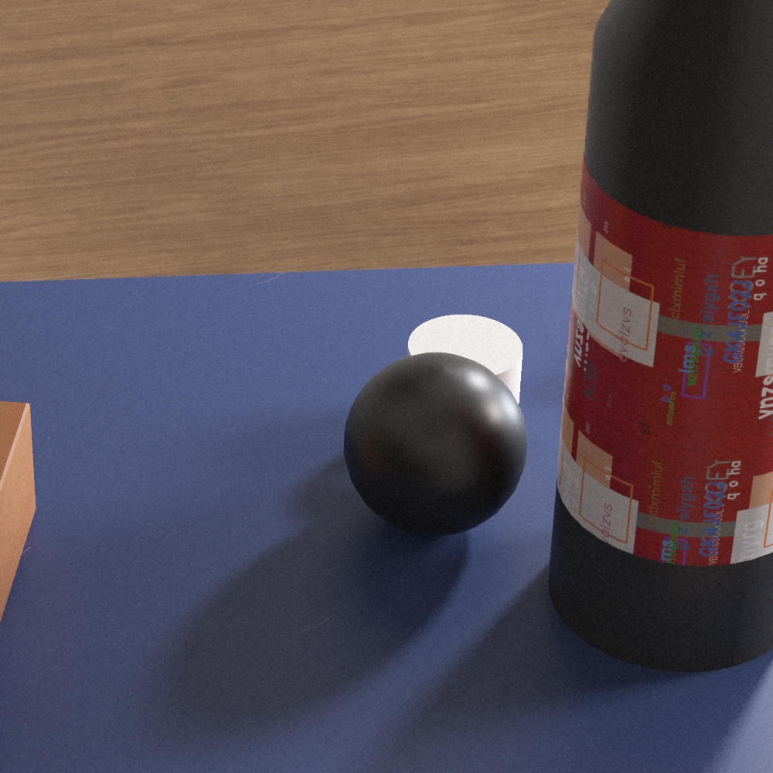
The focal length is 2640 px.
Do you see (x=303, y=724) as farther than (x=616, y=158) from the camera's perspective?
Yes

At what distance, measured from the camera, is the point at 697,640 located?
76.8cm

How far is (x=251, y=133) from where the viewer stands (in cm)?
389.1

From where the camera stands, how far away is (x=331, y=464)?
85.3cm

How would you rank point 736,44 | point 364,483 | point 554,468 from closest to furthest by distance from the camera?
point 736,44, point 364,483, point 554,468

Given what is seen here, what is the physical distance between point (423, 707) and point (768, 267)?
0.165 m

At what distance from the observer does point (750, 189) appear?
0.681 m

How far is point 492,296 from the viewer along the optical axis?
938mm

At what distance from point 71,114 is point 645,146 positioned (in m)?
3.299

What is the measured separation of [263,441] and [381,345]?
69mm

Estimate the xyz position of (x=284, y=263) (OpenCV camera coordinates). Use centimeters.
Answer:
(-13.9, -16.8, 360.1)

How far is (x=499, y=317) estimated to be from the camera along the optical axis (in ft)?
3.041

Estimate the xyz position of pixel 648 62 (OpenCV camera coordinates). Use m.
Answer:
(0.067, -0.083, 0.676)

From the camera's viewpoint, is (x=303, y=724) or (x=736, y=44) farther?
(x=303, y=724)

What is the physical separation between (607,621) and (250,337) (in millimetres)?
197

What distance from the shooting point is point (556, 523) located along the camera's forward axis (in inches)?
30.93

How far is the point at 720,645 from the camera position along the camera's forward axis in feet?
2.527
